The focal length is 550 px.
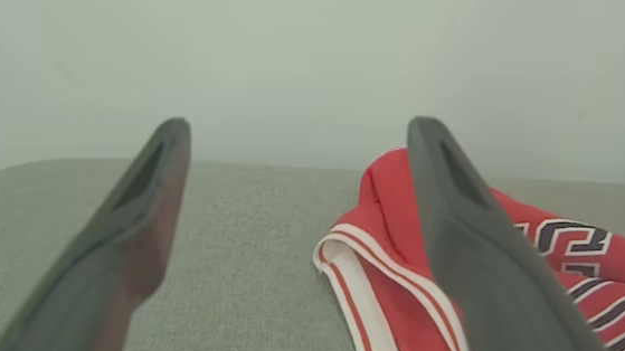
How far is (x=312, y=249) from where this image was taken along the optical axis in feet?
1.233

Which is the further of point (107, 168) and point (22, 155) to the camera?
point (22, 155)

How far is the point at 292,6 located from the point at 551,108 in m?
0.312

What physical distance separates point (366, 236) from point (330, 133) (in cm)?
30.3

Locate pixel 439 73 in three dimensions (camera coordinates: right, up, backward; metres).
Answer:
(0.139, 0.112, -0.595)

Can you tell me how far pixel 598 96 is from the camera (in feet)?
2.001

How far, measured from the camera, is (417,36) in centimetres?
57.3

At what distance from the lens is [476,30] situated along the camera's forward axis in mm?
571

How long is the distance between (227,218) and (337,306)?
0.373ft

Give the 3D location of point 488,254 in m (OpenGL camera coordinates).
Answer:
(0.025, -0.011, -0.082)

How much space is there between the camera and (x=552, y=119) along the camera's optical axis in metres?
0.624

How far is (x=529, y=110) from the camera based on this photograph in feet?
2.027

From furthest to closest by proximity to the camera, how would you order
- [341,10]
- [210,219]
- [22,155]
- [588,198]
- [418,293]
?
[22,155], [341,10], [588,198], [210,219], [418,293]

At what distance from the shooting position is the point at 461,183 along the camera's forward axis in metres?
0.096

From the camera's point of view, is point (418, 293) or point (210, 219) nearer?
point (418, 293)

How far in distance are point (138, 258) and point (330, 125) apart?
55.0 centimetres

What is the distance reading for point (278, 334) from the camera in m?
0.314

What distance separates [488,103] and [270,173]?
280 mm

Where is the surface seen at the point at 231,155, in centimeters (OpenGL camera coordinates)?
(-9.5, 2.3, -64.6)

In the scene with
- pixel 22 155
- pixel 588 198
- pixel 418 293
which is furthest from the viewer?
pixel 22 155

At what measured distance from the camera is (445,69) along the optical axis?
0.593 metres

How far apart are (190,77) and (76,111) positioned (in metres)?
0.142

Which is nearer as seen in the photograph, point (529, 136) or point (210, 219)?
point (210, 219)
